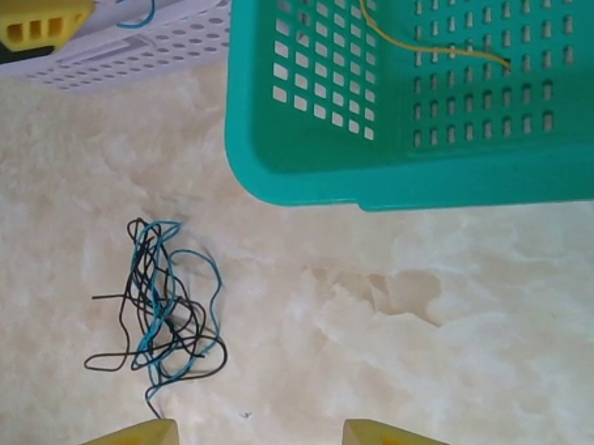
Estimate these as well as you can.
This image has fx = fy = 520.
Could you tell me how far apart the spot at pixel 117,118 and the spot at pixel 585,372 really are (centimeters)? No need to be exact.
37 cm.
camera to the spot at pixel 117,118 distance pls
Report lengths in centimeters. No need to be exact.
42 cm.
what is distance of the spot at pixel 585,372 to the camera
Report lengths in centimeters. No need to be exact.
23 cm.
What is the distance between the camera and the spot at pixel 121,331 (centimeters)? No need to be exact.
38 cm.
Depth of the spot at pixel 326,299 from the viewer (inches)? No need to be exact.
12 in.
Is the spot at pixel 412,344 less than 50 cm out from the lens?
Yes.
